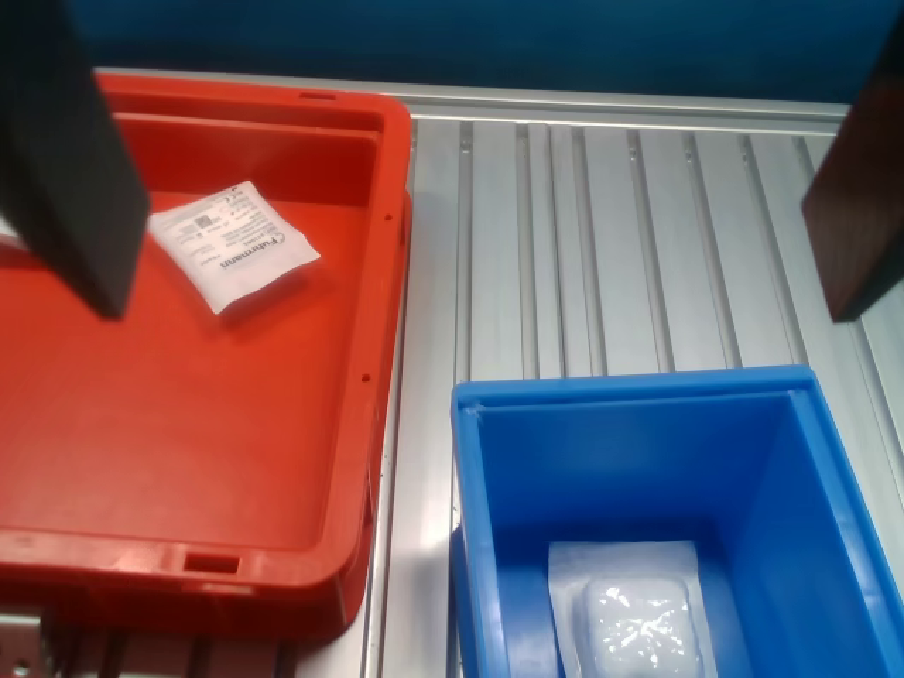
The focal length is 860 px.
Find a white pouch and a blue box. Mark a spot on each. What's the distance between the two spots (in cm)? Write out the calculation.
White pouch: at (629, 613), depth ≈ 38.8 cm
Blue box: at (726, 459), depth ≈ 39.2 cm
Difference across the image ≈ 8.2 cm
Depth difference = 39.2 − 38.8 = 0.4 cm
Total distance = √(difference across the image² + depth difference²) = √(8.2² + 0.4²) = 8.2 cm
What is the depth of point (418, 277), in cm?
53.8
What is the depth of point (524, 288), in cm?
53.8
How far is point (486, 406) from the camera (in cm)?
34.4
